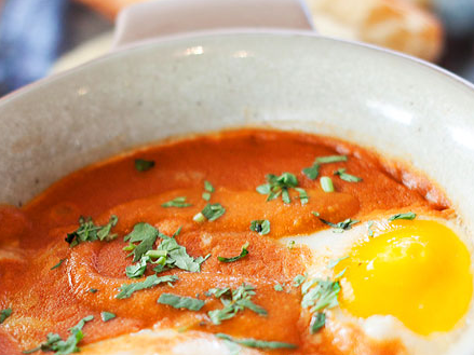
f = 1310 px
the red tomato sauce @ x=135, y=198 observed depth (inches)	13.2
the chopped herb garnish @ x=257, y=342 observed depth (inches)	11.2
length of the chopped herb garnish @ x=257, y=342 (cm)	1.7
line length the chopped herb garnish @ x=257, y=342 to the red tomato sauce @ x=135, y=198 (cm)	6.7
